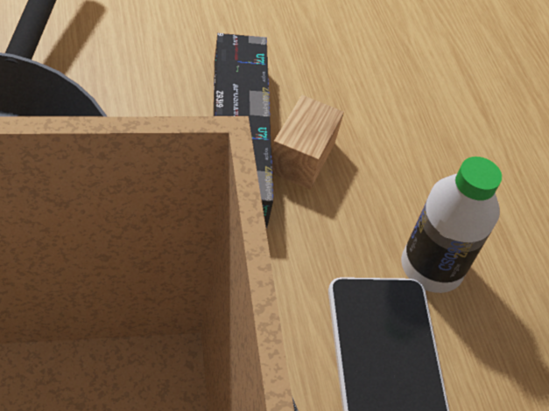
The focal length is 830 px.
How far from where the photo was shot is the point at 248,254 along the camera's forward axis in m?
0.391

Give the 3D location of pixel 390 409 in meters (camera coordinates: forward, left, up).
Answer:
(0.585, -0.081, -0.144)

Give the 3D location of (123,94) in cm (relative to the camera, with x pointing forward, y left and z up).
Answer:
(74.4, 13.4, 9.9)

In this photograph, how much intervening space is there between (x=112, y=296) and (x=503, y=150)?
0.400 metres

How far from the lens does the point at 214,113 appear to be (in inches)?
28.13

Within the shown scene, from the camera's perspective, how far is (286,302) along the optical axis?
2.088 ft

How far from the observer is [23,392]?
1.843 ft

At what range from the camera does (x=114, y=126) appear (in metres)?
0.428

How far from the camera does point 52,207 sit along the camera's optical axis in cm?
46.7

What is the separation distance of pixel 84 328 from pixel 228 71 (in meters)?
0.267

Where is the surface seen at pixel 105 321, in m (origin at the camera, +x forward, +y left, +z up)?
(0.575, 0.116, -0.080)

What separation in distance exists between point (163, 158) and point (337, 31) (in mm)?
436

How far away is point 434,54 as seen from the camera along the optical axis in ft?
2.744

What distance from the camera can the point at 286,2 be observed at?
2.802 feet

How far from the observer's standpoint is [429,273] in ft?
2.113
